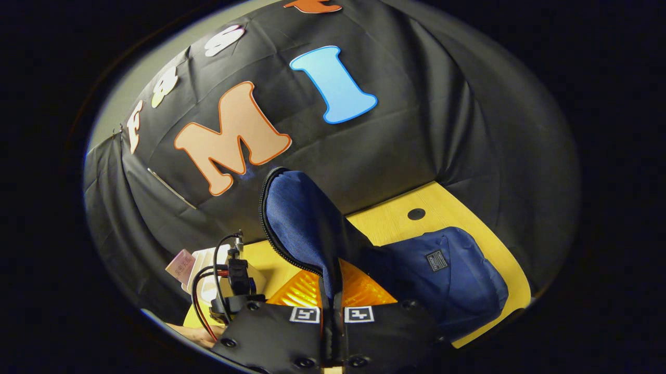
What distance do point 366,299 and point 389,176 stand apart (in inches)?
17.70

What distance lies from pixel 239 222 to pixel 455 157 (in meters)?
0.838

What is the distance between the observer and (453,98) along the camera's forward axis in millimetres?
326

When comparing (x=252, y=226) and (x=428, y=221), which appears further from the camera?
(x=252, y=226)

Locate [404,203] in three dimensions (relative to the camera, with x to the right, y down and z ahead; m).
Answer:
(0.227, 0.042, 0.490)

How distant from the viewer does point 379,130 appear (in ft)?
1.323

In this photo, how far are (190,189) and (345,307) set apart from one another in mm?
715

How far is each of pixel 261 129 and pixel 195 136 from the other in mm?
253

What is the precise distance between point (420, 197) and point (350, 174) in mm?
241

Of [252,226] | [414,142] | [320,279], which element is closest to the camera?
[320,279]

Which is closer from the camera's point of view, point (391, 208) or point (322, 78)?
point (322, 78)

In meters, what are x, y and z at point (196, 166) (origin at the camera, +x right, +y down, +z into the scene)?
(-0.468, -0.100, 0.429)

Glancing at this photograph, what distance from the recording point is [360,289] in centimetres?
8.8

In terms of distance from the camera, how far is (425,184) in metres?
0.513

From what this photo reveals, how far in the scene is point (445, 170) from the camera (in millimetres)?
468

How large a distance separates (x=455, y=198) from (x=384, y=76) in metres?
0.435

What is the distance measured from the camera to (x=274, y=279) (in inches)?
17.45

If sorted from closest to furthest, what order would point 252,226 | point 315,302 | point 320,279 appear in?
point 315,302, point 320,279, point 252,226

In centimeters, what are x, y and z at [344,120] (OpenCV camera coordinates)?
(3.0, -20.8, 38.9)

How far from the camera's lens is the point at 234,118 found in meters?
0.365

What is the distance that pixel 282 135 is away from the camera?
1.322ft

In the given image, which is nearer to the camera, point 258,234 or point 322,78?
point 322,78

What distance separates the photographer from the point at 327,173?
46.7 centimetres
